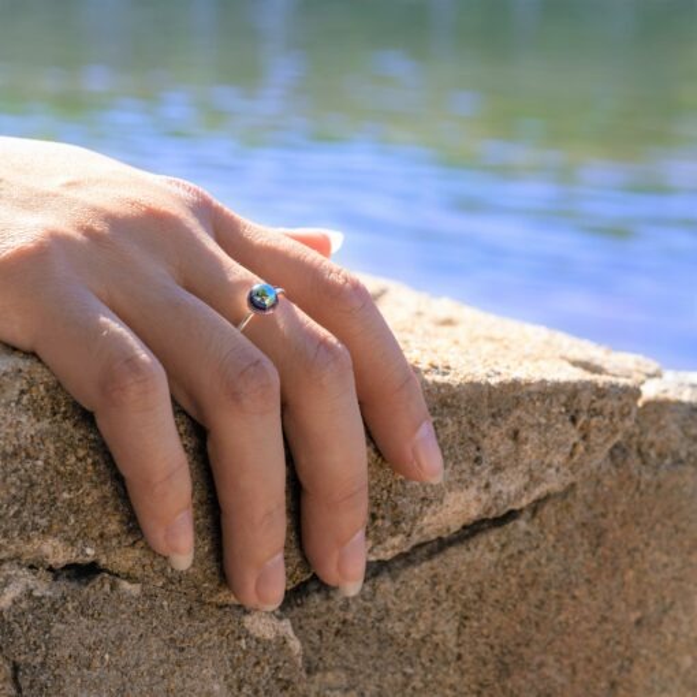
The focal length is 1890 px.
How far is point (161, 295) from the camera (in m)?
0.43
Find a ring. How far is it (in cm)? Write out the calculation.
Position in the image: (261, 301)
Endpoints: (238, 328), (275, 287)
Size in pixels = √((275 − 238)² + (328 − 287)²) = 55 px
Actual size ≈ 1.3 cm
Distance = focal length × actual size ÷ size in pixels = 1890 × 1.3 ÷ 55 = 44.7 cm
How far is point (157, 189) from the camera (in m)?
0.47
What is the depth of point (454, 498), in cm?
49.9
